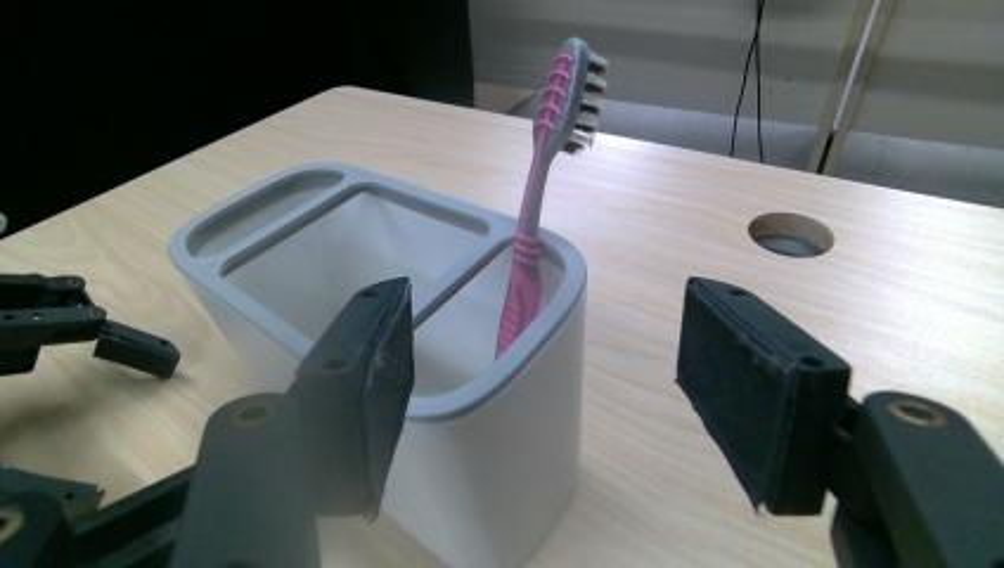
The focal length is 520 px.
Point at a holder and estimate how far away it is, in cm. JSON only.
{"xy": [498, 403], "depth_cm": 12.4}
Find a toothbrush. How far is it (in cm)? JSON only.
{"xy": [531, 214], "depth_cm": 15.6}
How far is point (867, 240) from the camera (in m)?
0.32
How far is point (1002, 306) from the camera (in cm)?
26.9
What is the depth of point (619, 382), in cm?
25.9
